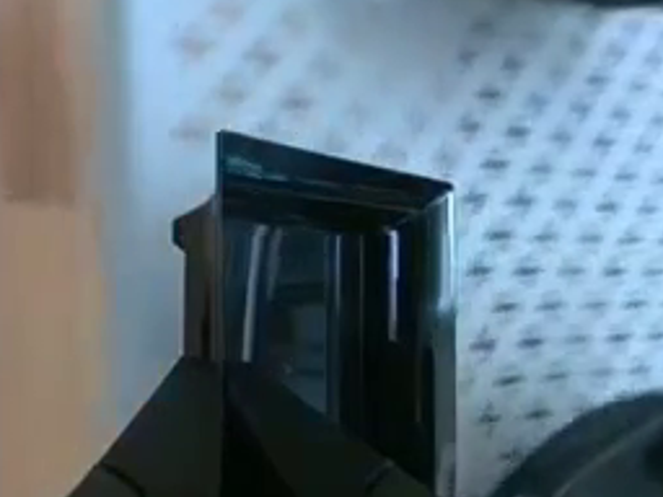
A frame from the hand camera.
So how far away from us is the small square plate @ <325, 311> in this picture? Close to 13 cm.
The surface at <205, 66> further away than the surface at <37, 317>? nope
Say the depth of the surface at <325, 386>. The depth is 13 cm.
How far does the surface at <224, 125> lie from the point of view of this shot? Approximately 15 cm.
Give me the range from the camera to the surface at <19, 335>. Its depth is about 26 cm.
